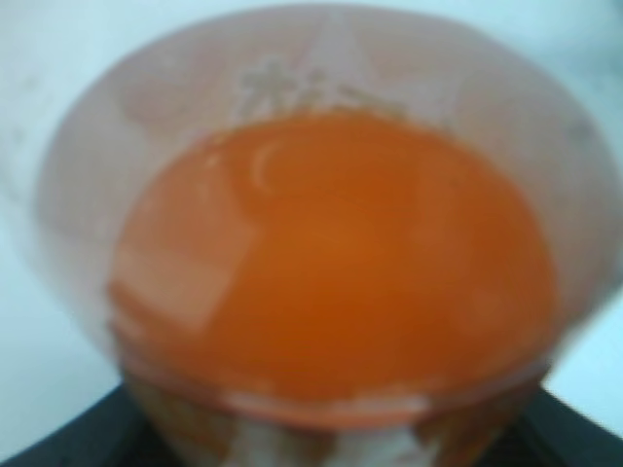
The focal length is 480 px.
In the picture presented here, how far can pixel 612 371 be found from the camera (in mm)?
197

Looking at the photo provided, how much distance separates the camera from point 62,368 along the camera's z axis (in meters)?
0.203

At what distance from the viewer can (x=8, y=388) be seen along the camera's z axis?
198 mm

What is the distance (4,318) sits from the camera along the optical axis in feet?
0.720

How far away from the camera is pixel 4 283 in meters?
0.231

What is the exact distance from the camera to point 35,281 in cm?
23.2

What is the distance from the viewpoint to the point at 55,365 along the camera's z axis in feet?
0.668

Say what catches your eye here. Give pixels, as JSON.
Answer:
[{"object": "bottle", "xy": [331, 253]}]

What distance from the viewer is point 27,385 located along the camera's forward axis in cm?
19.9
